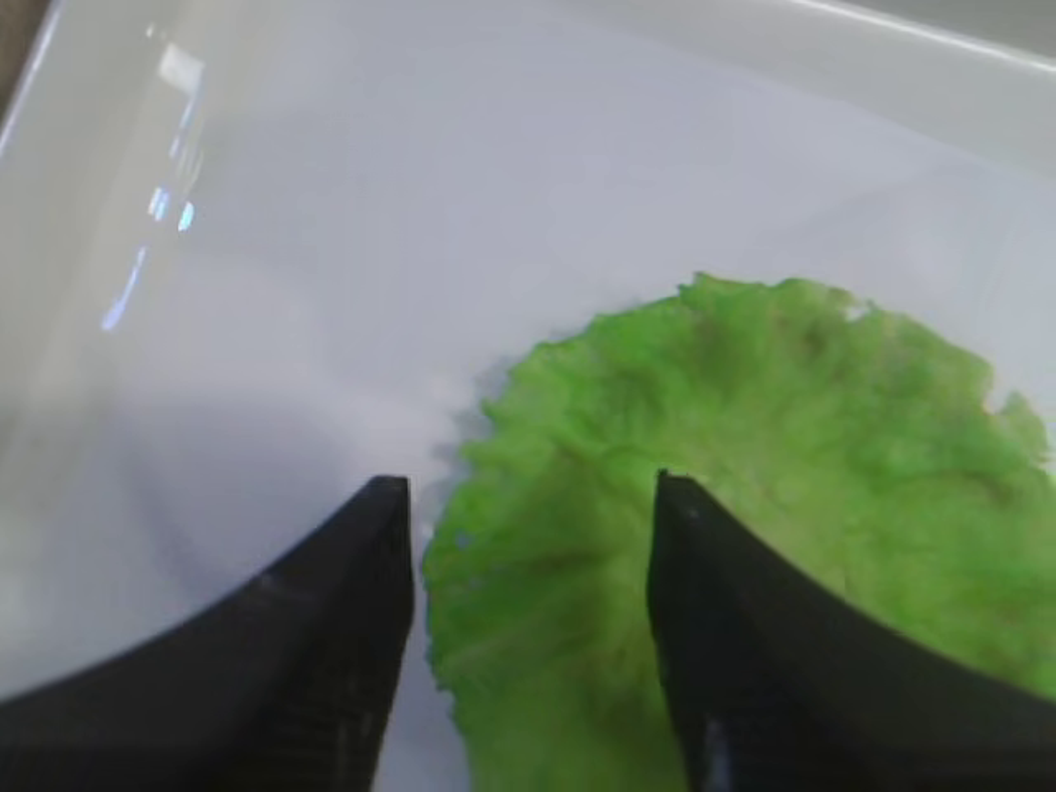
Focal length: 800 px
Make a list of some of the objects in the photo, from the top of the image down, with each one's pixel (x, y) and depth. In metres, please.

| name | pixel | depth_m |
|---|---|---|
| white plastic tray | [264, 259] | 0.189 |
| green lettuce leaf | [867, 451] | 0.148 |

